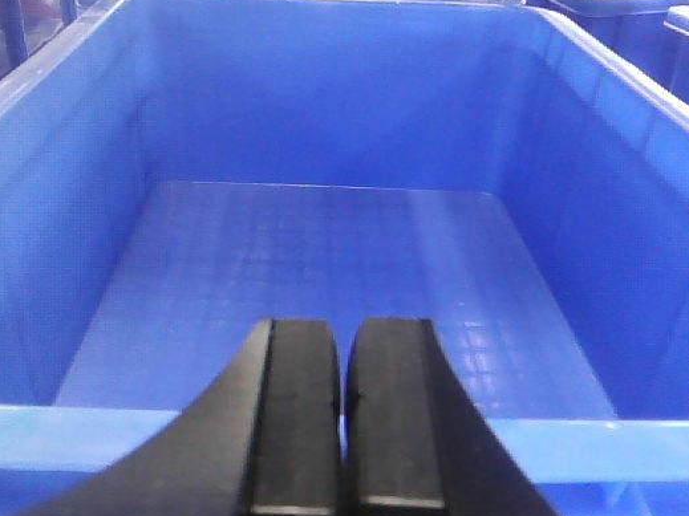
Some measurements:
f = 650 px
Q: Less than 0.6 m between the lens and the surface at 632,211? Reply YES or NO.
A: YES
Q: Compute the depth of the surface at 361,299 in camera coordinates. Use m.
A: It's about 0.432 m away.
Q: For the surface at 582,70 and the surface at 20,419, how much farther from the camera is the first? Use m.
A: 0.254 m, approximately.
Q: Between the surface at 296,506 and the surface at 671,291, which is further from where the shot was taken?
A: Probably the surface at 671,291.
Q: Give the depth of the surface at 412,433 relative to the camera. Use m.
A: The surface at 412,433 sits about 0.086 m away.
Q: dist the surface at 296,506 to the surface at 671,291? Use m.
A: The distance is about 0.283 m.
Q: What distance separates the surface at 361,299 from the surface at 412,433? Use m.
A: Somewhere around 0.346 m.
